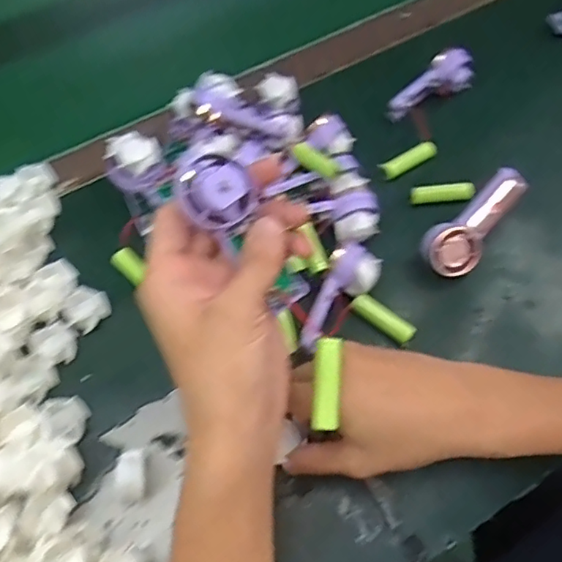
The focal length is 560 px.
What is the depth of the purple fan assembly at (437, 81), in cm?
53.0
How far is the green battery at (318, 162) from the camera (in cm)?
46.3
